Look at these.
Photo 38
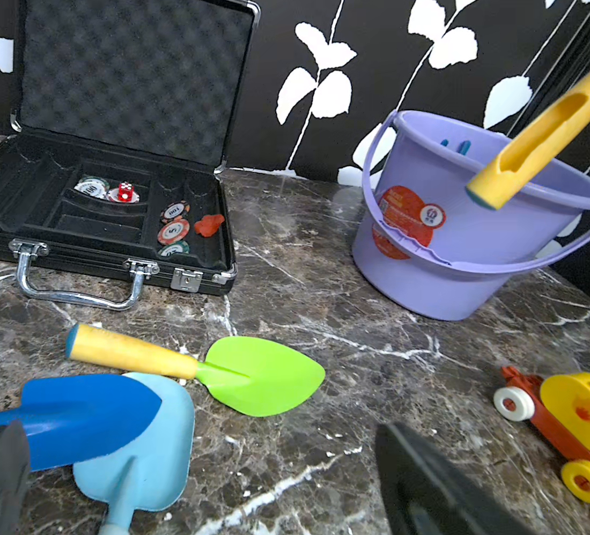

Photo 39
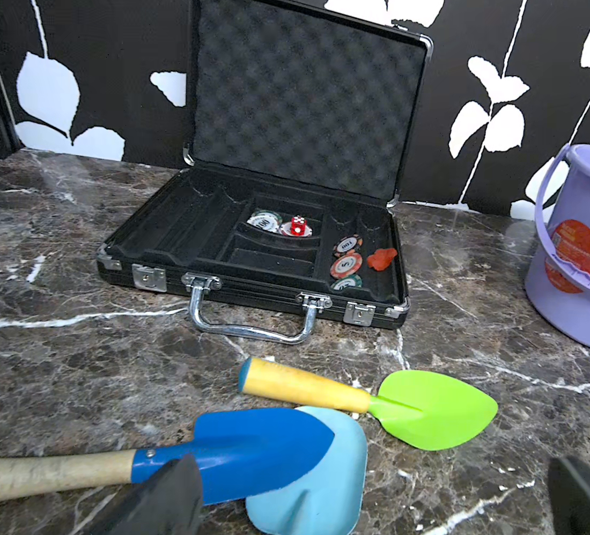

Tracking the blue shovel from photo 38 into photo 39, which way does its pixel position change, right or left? Right.
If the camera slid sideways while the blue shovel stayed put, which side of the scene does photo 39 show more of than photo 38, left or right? Left.
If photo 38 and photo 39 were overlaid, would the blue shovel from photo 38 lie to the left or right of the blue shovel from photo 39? Left.
